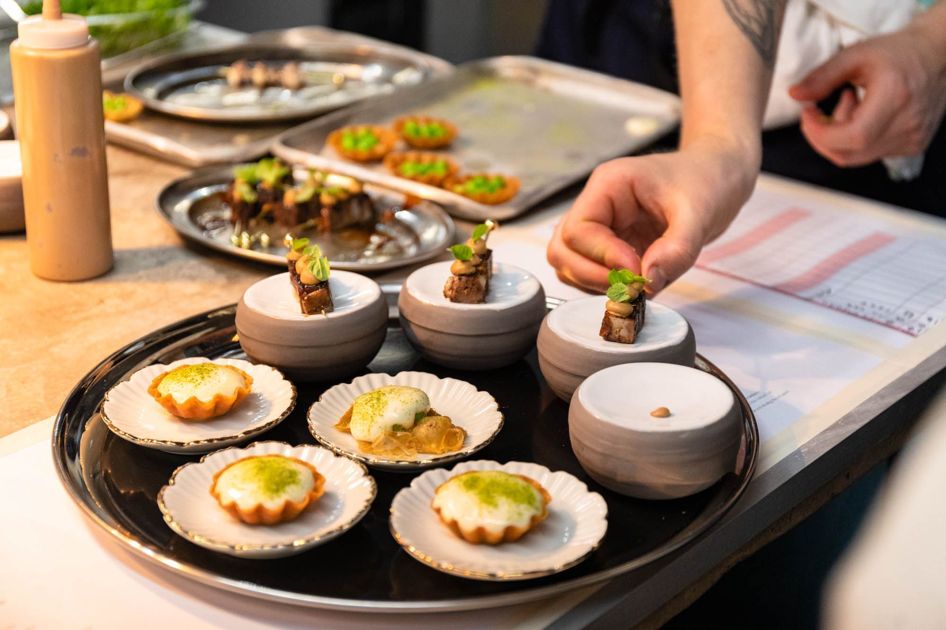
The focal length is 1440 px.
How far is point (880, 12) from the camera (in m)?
1.28
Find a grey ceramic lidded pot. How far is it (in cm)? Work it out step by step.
Position in the image: (653, 439)
Endpoints: (568, 422), (740, 435)
Apparent size = √((740 − 568)² + (435 − 422)²) = 172 px
Real size ≈ 8.8 cm
Depth = focal length × real size ÷ apparent size = 1440 × 8.8 ÷ 172 = 73.7 cm
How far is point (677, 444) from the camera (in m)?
0.72
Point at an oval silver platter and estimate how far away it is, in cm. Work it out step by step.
Position in the image: (370, 541)
Endpoints: (57, 465), (724, 513)
Apparent size = √((724 − 57)² + (513 − 465)²) = 669 px
Real size ≈ 33.9 cm
Depth = focal length × real size ÷ apparent size = 1440 × 33.9 ÷ 669 = 73.0 cm
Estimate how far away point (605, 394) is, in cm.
75.3
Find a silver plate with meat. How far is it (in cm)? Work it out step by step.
Position in the image: (269, 80)
Endpoints: (125, 88), (428, 71)
Apparent size = √((428 − 125)² + (88 − 71)²) = 303 px
Real size ≈ 31.8 cm
Depth = focal length × real size ÷ apparent size = 1440 × 31.8 ÷ 303 = 151.1 cm
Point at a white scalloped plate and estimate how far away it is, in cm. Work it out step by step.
Position in the image: (266, 538)
Endpoints: (162, 512), (373, 496)
Apparent size = √((373 − 162)² + (512 − 496)²) = 212 px
Real size ≈ 10.5 cm
Depth = focal length × real size ÷ apparent size = 1440 × 10.5 ÷ 212 = 71.3 cm
